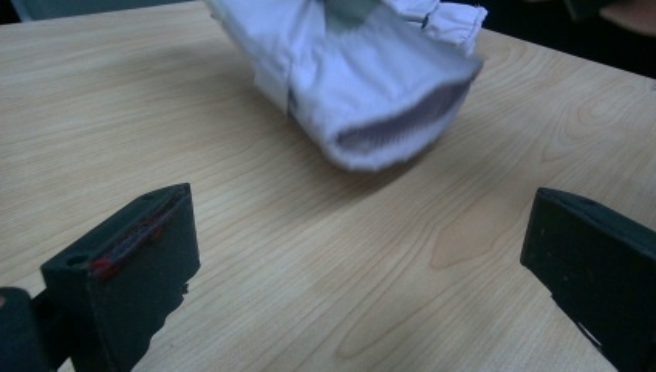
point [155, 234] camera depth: 0.070 m.
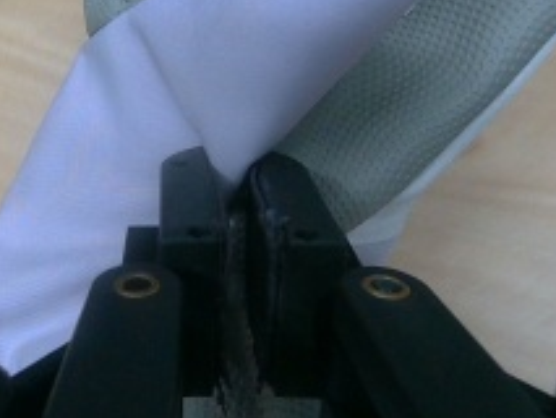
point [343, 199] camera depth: 0.102 m.
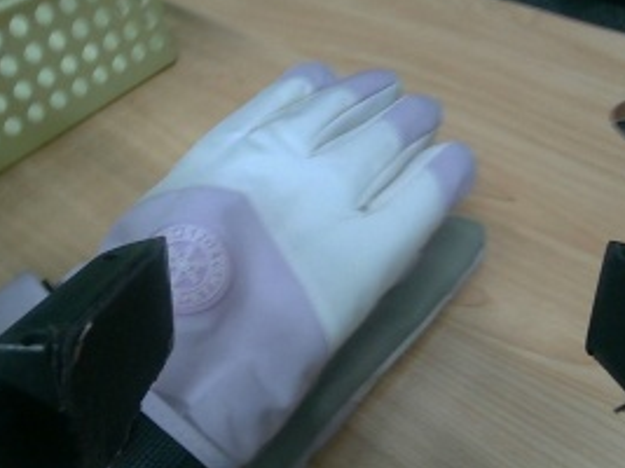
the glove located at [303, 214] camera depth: 0.173 m.
